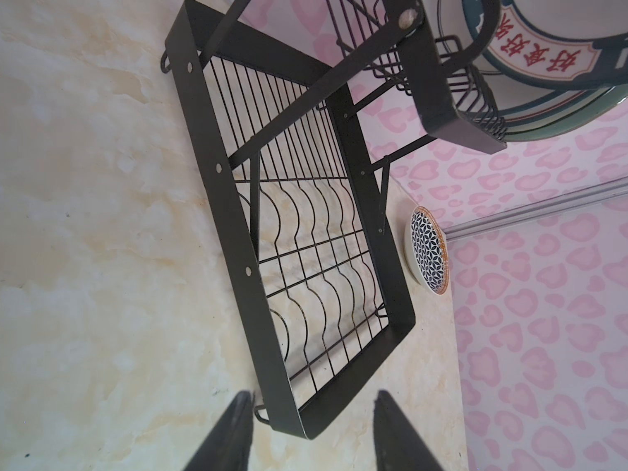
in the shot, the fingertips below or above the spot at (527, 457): above
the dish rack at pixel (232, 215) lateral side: left
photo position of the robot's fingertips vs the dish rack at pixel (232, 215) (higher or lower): lower
